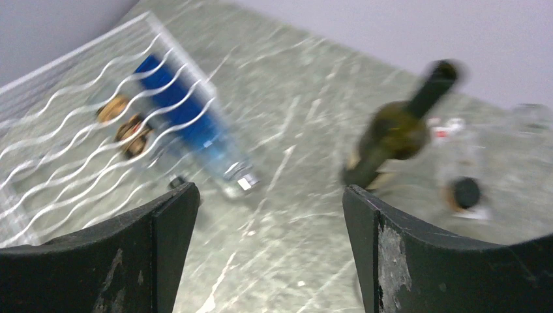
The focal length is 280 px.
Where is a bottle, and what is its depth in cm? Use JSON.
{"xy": [394, 138], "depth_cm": 32.3}
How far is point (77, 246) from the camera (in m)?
0.07
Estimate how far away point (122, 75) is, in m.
0.59
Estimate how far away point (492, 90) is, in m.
0.55
